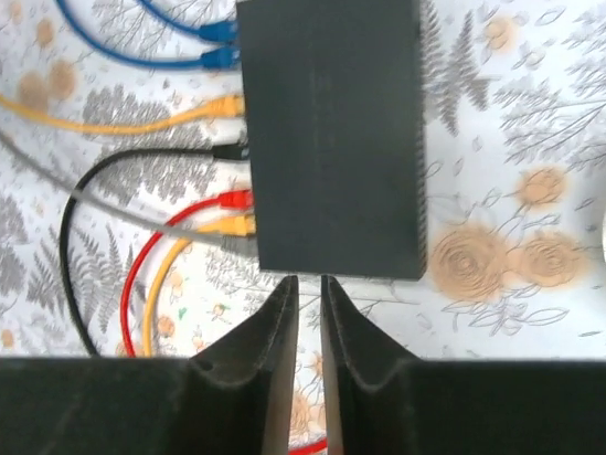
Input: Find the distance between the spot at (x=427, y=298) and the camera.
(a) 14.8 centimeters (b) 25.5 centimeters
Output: b
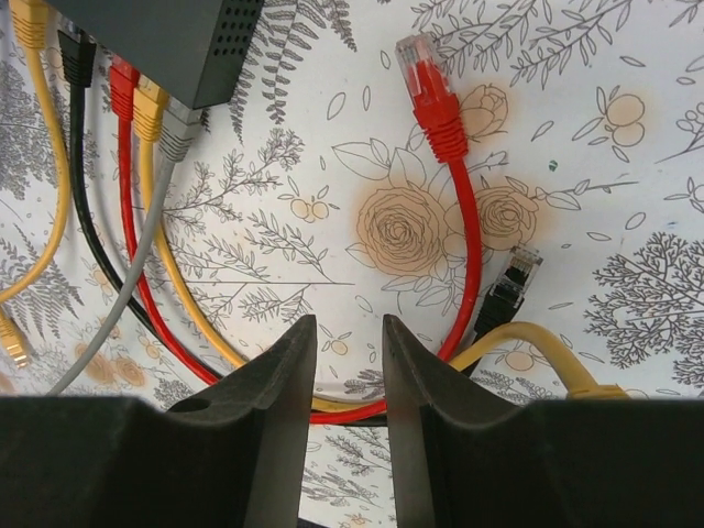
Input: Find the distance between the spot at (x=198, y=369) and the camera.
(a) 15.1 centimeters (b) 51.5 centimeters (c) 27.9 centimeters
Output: c
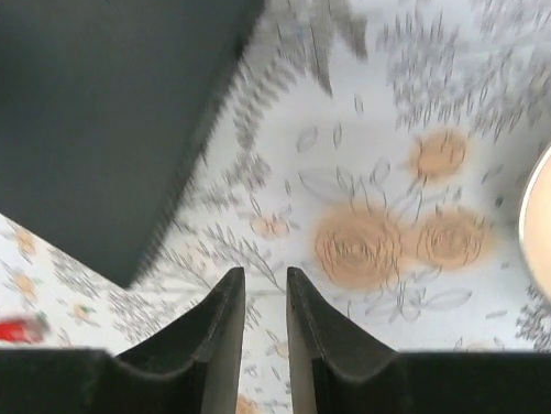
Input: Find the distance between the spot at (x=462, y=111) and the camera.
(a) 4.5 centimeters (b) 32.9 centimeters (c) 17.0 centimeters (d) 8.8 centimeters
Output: c
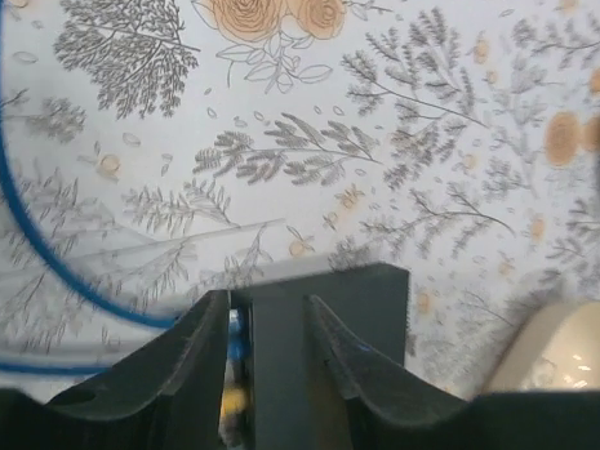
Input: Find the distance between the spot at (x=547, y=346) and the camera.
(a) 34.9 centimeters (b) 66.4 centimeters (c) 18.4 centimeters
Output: a
